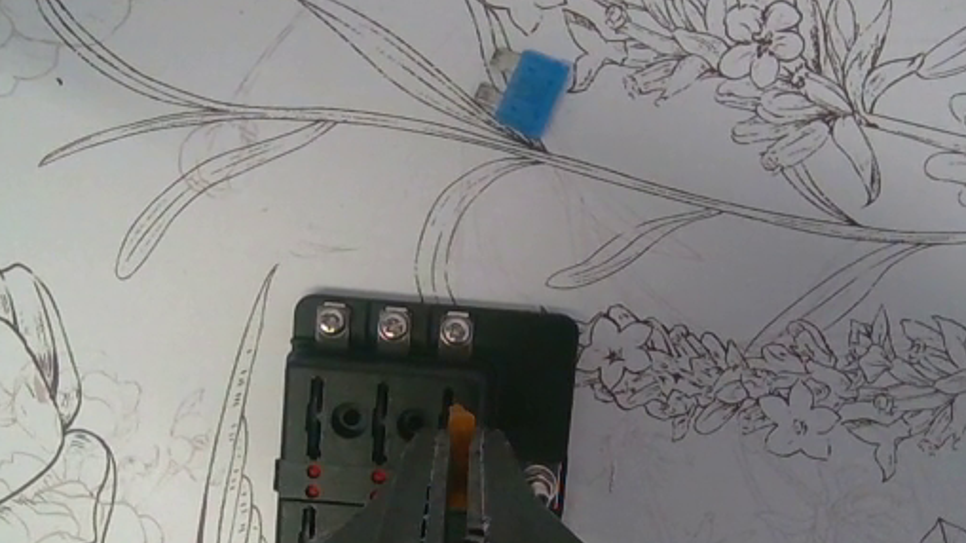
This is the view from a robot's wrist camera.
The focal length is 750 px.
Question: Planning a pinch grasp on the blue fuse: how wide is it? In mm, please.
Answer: 13

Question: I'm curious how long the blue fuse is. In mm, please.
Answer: 19

